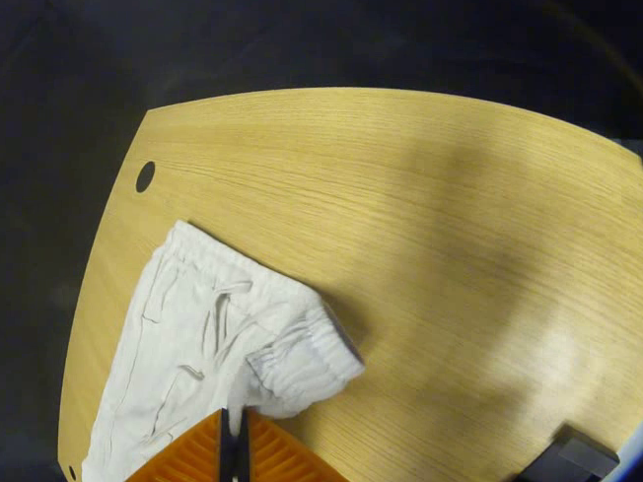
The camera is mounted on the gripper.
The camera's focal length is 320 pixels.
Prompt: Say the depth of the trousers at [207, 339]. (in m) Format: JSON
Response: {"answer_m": 0.241}

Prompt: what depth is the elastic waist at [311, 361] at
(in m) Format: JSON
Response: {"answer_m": 0.148}

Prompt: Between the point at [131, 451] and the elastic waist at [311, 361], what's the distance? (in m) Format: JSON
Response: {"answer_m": 0.310}

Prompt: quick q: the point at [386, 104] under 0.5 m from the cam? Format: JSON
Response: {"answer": true}

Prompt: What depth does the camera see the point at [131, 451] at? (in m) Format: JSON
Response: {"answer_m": 0.243}

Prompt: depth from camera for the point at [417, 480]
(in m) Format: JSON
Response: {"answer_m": 0.134}

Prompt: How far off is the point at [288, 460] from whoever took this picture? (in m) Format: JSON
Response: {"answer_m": 0.084}

